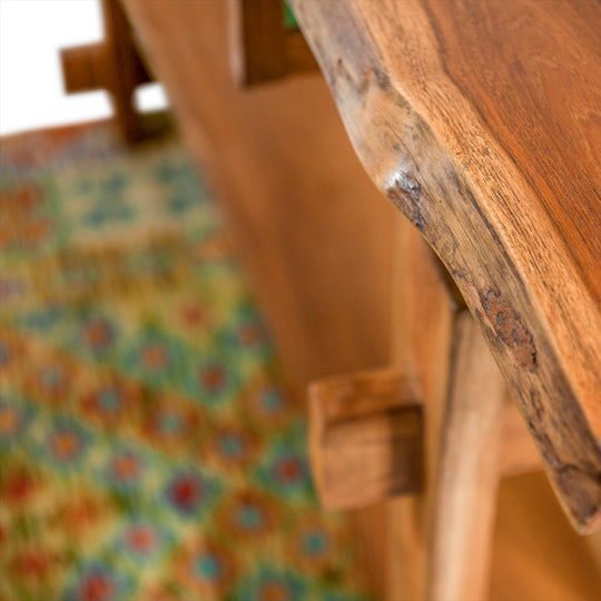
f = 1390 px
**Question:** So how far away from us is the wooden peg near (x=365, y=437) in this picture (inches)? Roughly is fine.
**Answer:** 30 inches.

